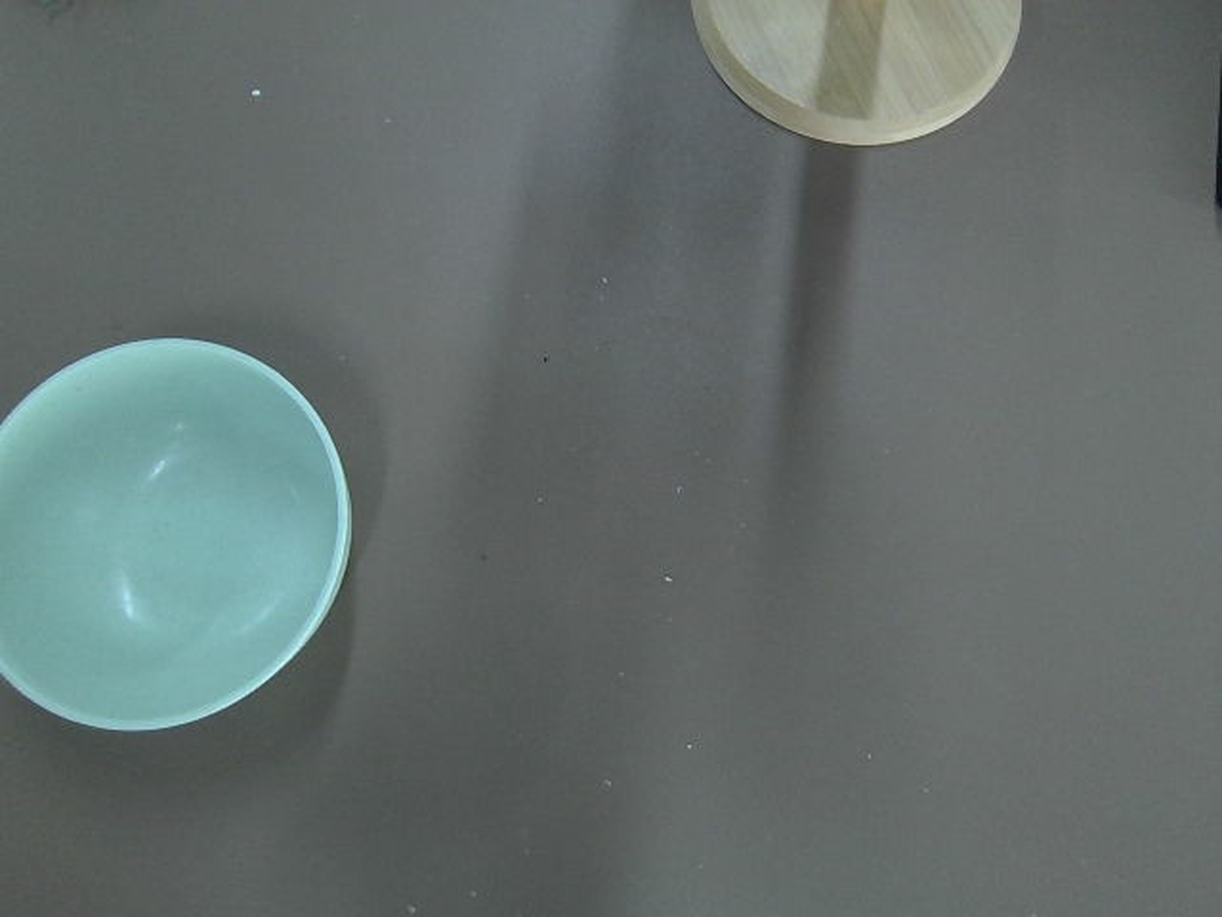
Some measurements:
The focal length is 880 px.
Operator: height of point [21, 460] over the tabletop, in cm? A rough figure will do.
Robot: 5 cm
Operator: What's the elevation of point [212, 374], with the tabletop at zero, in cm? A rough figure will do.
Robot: 4 cm
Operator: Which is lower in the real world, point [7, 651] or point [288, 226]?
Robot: Point [288, 226]
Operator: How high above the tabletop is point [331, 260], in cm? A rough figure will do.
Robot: 0 cm
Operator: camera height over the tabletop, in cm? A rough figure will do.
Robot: 36 cm
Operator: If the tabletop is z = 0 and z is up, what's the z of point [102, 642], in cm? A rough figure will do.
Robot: 2 cm
